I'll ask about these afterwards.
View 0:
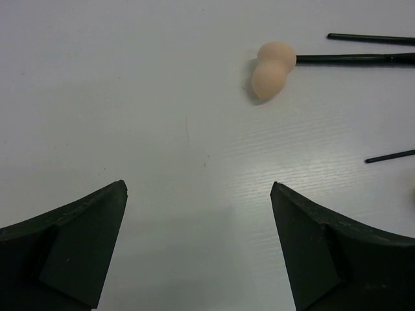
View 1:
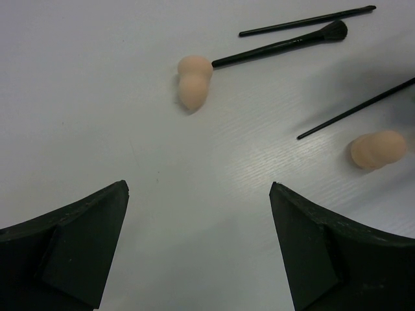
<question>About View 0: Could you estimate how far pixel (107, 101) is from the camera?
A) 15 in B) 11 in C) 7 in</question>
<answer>B</answer>
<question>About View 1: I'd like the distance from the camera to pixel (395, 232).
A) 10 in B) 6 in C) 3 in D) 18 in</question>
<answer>A</answer>
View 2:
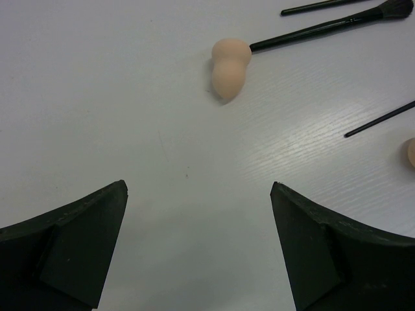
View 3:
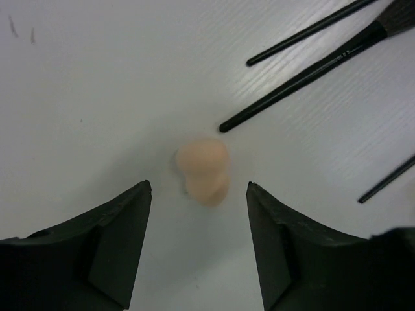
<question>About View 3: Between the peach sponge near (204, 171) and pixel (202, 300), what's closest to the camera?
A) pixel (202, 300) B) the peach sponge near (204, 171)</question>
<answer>B</answer>
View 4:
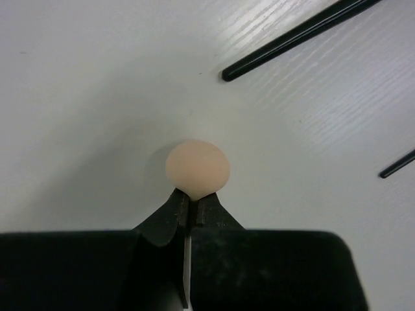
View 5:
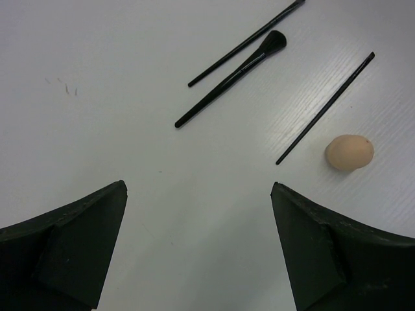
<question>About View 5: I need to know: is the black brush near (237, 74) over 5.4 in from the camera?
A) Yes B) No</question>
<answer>A</answer>
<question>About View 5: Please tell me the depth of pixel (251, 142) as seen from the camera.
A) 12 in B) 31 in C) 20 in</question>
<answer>A</answer>
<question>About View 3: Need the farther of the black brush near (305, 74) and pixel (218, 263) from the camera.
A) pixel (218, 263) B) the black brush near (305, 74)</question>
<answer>A</answer>
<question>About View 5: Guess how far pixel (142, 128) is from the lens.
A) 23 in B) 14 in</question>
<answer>B</answer>
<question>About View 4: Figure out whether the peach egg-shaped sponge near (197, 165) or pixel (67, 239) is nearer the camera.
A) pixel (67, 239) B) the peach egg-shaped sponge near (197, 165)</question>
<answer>A</answer>
